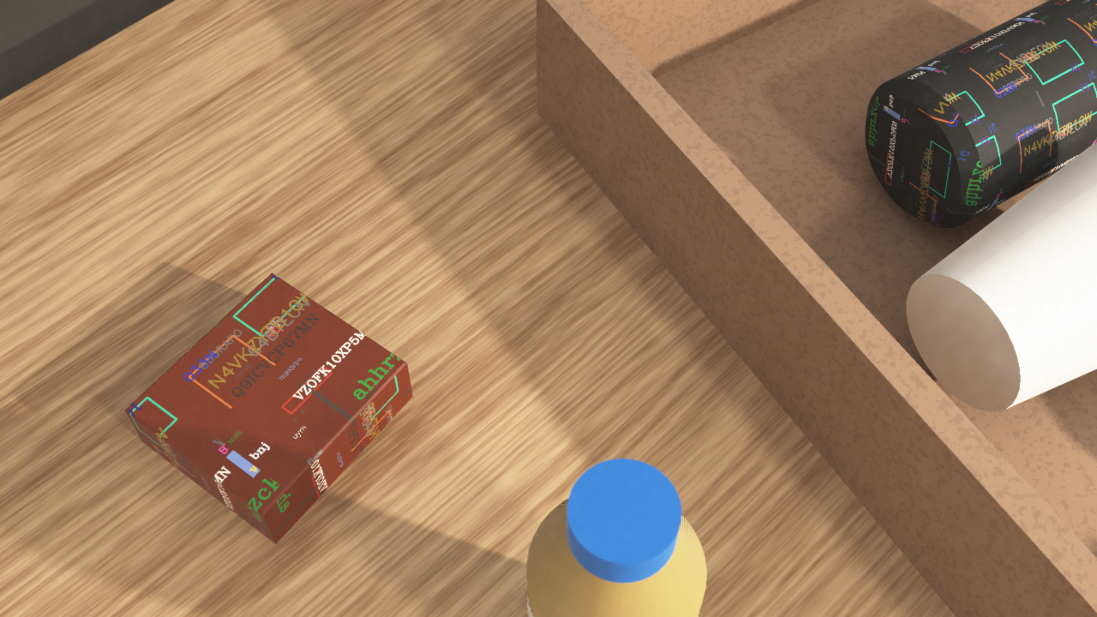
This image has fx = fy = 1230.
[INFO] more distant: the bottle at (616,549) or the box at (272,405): The box
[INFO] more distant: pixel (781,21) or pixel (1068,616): Pixel (781,21)
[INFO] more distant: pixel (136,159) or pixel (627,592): Pixel (136,159)
